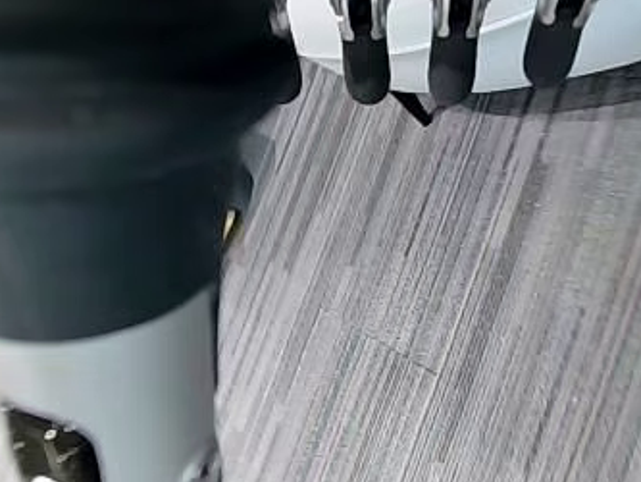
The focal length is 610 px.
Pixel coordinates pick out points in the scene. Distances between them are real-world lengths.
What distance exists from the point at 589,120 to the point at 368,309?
0.399 m

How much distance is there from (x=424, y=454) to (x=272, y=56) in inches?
30.22

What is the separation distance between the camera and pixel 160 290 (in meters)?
0.074

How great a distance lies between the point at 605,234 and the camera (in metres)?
0.673

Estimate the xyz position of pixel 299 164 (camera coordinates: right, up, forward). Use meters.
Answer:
(-0.038, 0.146, 1.150)

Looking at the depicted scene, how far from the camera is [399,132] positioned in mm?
960

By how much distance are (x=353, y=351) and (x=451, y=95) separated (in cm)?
76.6

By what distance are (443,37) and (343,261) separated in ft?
2.716

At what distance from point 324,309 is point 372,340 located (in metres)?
0.123

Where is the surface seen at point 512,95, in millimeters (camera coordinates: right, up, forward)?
(266, 200, 815)

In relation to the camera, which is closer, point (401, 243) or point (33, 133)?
point (33, 133)

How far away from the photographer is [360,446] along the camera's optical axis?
842 millimetres

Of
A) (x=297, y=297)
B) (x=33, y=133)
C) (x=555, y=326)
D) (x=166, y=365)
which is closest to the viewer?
(x=33, y=133)

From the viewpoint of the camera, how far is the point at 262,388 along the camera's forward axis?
3.384 ft

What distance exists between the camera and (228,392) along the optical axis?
110.4 cm

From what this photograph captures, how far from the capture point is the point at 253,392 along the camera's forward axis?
3.455 feet

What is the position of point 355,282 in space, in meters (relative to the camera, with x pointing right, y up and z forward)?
(0.056, -0.064, 0.937)

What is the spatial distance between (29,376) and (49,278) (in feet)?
0.056

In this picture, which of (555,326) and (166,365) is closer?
(166,365)

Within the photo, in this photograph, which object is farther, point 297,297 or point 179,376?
point 297,297

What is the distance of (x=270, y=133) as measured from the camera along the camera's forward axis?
125.6 cm

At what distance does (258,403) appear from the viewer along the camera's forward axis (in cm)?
103.0

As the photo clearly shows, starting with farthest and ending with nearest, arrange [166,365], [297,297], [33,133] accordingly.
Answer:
[297,297], [166,365], [33,133]
